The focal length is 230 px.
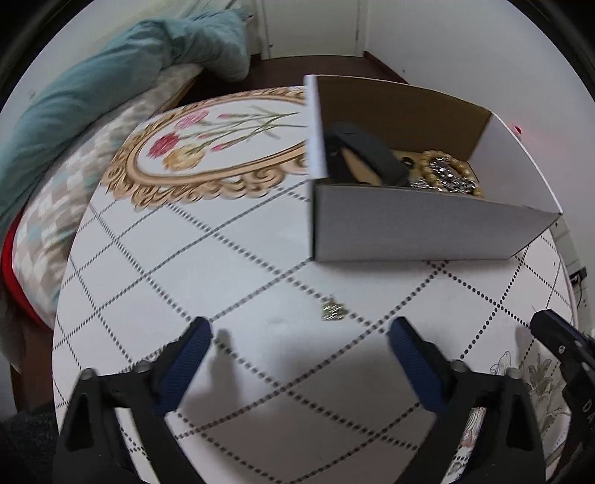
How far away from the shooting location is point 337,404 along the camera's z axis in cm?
10.6

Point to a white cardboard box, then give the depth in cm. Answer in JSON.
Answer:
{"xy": [409, 231], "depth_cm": 10.7}

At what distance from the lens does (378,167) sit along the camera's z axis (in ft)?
0.368

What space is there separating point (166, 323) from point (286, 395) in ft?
0.294

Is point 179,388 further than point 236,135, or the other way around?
point 236,135

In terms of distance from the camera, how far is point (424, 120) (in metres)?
0.155

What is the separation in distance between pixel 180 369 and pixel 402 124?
0.750 ft

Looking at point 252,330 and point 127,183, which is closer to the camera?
point 252,330

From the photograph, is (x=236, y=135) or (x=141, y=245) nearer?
(x=141, y=245)

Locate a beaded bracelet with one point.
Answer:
(446, 175)

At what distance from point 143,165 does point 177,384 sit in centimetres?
24.4

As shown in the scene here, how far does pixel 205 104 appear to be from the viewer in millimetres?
255

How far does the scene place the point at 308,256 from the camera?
5.77 inches

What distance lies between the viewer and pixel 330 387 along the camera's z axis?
11.1cm

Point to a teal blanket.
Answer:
(111, 82)

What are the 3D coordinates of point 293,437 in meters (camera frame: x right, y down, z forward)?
(-0.003, 0.103, 0.098)

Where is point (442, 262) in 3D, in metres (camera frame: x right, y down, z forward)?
(0.102, 0.007, 0.140)

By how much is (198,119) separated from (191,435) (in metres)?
0.324

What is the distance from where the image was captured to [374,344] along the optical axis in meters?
0.120

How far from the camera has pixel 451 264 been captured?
0.139 meters

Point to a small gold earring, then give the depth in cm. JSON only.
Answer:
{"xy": [332, 309], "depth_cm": 13.1}
